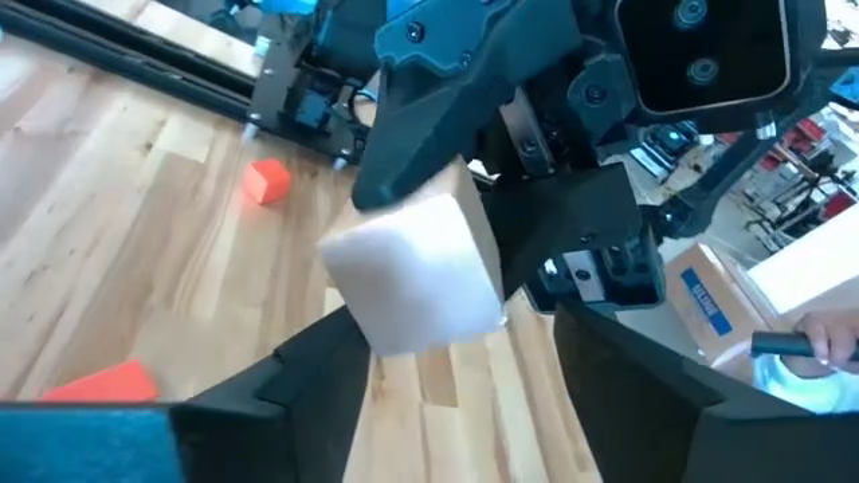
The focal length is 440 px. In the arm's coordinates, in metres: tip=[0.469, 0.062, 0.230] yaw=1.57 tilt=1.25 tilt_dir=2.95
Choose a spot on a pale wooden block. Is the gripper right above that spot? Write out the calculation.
Pale wooden block: at (418, 269)
Where the gripper would land: (473, 321)
Gap right in the image: about -0.022 m
Gap up in the image: about -0.001 m
Image right, in the arm's axes = (cos(yaw), sin(yaw)) = (cos(1.57), sin(1.57)) = (0.001, 1.000)
Image up, in the arm's axes = (-sin(yaw), cos(yaw)) = (-1.000, 0.001)
Move = gap right * image right + gap up * image up = -0.022 * (0.001, 1.000) + (-0.001) * (-1.000, 0.001) = (0.001, -0.022) m
Goal = tip + move = (0.469, 0.062) + (0.001, -0.022) = (0.470, 0.040) m
Length of the move = sqrt(0.001^2 + (-0.022)^2) = 0.022 m
Lined up (within 0.02 m)? 0.022 >= 0.02, so no
